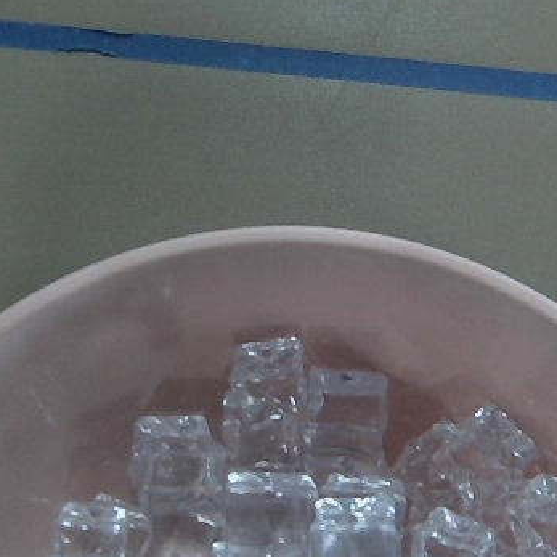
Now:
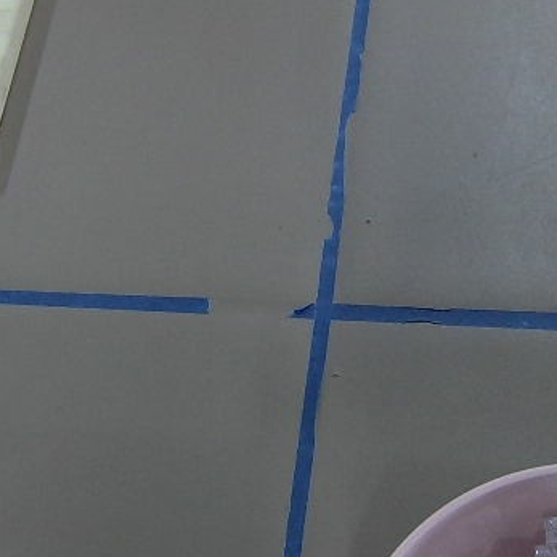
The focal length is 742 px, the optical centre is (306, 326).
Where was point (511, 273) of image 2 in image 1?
out of view
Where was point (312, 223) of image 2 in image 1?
out of view
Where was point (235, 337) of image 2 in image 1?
out of view
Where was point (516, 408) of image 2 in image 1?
[222, 190]
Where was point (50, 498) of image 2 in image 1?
out of view
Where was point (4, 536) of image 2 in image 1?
out of view
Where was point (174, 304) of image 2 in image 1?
out of view
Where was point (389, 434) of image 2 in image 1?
[21, 226]
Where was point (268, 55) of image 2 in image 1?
out of view
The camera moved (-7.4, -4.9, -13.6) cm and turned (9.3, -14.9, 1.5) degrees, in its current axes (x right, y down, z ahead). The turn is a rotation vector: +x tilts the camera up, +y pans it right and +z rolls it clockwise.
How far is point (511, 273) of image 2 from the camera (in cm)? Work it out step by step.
Match in image 1: out of view, so can't triangulate
Depth by eye ≈ 41.9 cm
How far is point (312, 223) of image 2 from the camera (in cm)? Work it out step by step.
Match in image 1: out of view, so can't triangulate
Depth by eye ≈ 45.7 cm
